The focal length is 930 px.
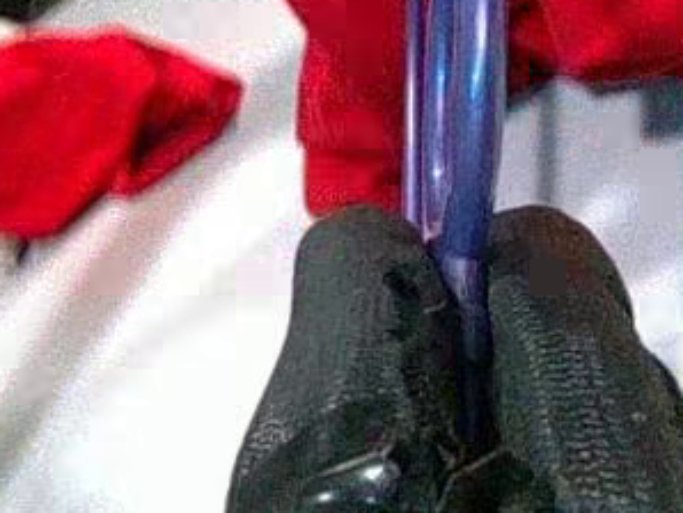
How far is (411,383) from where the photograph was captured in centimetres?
6.6

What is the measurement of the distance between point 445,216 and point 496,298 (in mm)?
12

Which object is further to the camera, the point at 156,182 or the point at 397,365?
the point at 156,182

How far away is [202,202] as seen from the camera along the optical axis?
0.403m

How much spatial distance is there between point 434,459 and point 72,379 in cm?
33.7

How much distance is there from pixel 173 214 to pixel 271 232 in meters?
0.089

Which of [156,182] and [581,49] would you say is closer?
[581,49]

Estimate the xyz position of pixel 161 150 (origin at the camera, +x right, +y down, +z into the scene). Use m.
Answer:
(-0.089, -0.053, 0.463)

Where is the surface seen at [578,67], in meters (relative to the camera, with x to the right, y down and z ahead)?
(0.063, -0.050, 0.242)

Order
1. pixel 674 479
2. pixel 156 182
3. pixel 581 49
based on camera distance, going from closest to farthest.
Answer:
pixel 674 479 < pixel 581 49 < pixel 156 182

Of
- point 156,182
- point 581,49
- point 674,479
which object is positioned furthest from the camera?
point 156,182

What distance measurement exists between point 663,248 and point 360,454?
159 mm

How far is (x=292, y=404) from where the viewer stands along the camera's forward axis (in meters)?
0.067

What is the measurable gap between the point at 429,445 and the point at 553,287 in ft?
0.067

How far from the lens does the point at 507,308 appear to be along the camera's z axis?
0.076 meters

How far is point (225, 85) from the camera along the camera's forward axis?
455mm

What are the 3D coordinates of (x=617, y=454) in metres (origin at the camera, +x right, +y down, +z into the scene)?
(0.018, 0.013, 0.061)

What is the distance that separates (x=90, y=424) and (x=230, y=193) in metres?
0.107

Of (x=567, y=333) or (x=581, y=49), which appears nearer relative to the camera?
(x=567, y=333)

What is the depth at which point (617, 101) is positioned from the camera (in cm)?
24.1

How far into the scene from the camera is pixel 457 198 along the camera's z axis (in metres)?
0.087

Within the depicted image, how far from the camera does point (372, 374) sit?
0.216ft

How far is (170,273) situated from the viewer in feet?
1.245
